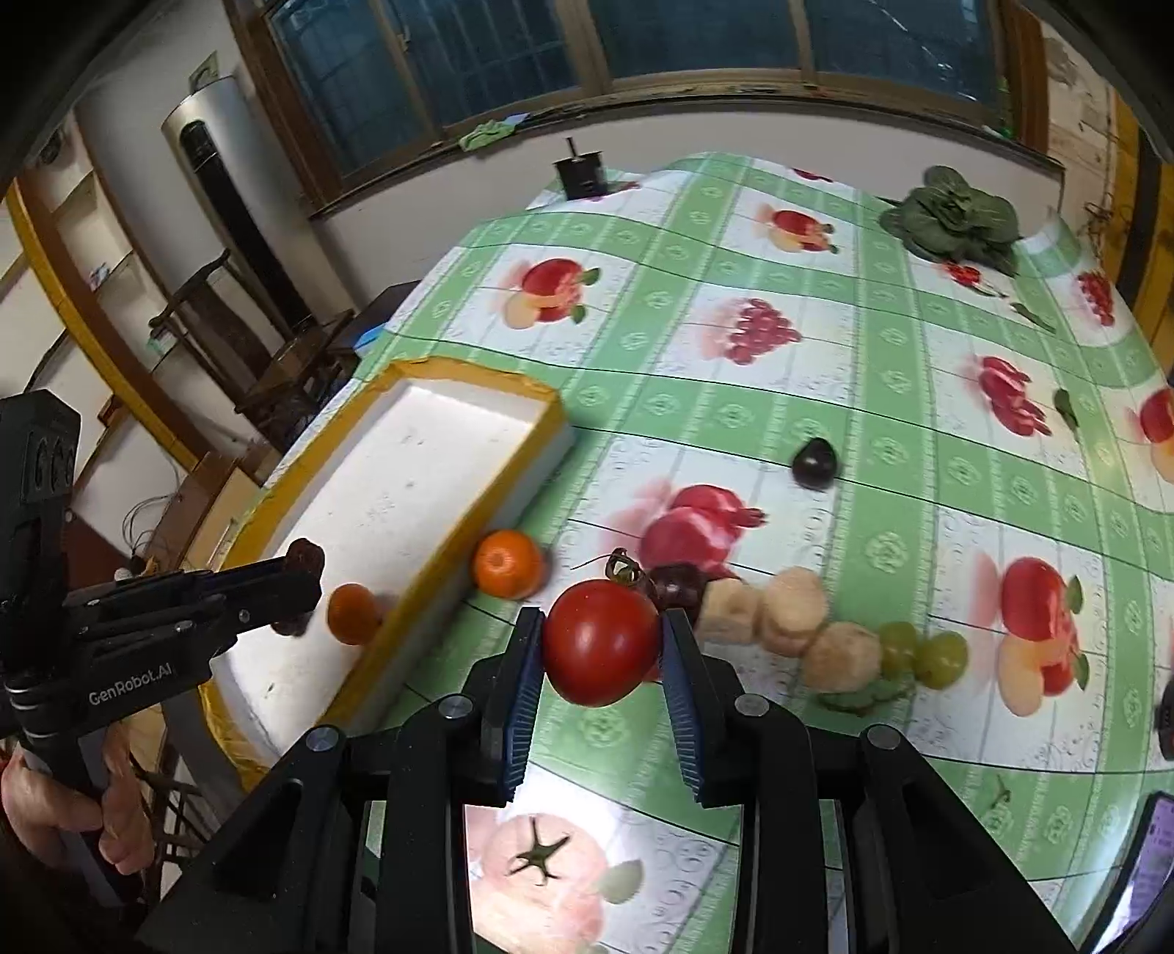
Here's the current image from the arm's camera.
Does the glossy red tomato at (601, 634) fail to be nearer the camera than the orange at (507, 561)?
no
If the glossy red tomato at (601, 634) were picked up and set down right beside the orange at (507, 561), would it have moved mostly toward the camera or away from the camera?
away from the camera
